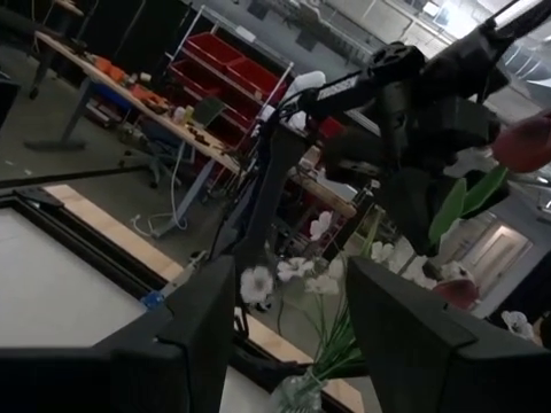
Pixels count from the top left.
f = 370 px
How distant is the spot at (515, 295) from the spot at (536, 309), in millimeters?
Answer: roughly 28 mm
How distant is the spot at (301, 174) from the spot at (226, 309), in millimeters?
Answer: roughly 2605 mm
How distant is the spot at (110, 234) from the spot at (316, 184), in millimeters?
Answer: roughly 2094 mm
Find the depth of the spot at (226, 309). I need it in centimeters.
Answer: It's 8.8 cm away.
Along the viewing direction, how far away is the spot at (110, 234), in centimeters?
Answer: That's 68.9 cm.
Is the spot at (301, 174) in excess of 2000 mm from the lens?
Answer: yep
